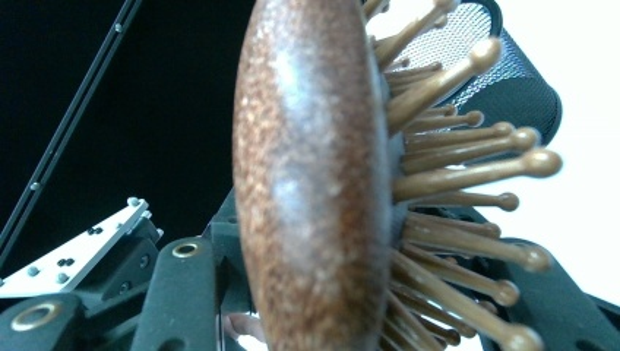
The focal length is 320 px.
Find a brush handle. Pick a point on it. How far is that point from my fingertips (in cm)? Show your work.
Where the fingertips would meet: at (334, 193), depth: about 11.2 cm
Brush handle: at (310, 135), depth: about 5.1 cm
Ahead = object depth - fingertip depth = 5.1 - 11.2 = -6.1 cm
Right of the fingertips: about -0.9 cm
Down from the fingertips: about -1.3 cm
Distance = sqrt(ahead^2 + right^2 + down^2) = sqrt((-6.1)^2 + (-0.9)^2 + (-1.3)^2) = 6.3 cm
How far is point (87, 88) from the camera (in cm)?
97.1
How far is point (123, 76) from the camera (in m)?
1.026
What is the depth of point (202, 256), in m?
0.073
